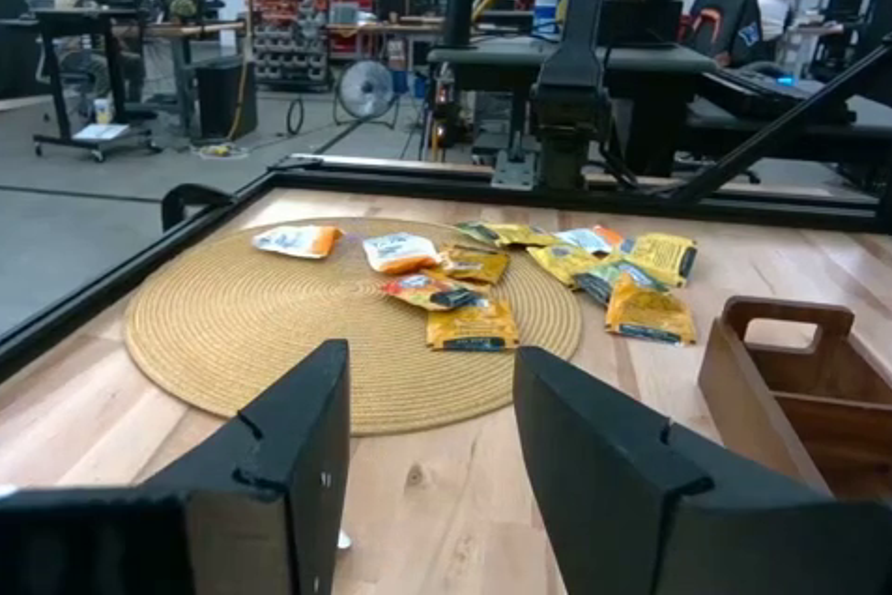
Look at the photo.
What lateral correction lines the TCP up with the brown tray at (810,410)?
Right: 21.2 centimetres.

How far ahead, along the approach direction, is the brown tray from the gripper fingers?
About 17.3 centimetres.

Gripper-frame vertical error to the brown tray?
Down: 12.3 centimetres.

